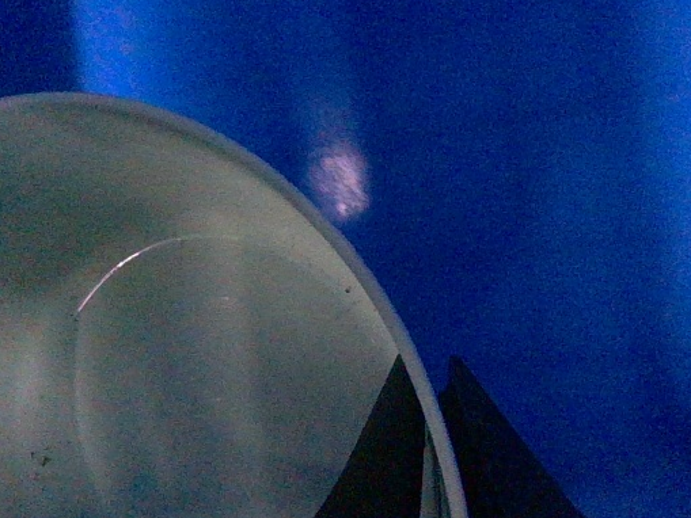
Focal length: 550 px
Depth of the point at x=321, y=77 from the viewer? 0.156m.
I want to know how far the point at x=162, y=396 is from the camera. 0.127m.
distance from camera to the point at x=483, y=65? 0.141m.
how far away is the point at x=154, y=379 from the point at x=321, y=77 0.092m.
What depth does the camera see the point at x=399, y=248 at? 0.146m.
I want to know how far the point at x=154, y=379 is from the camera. 0.128m.
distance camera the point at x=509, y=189 0.140m.
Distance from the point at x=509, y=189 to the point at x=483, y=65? 0.034m.
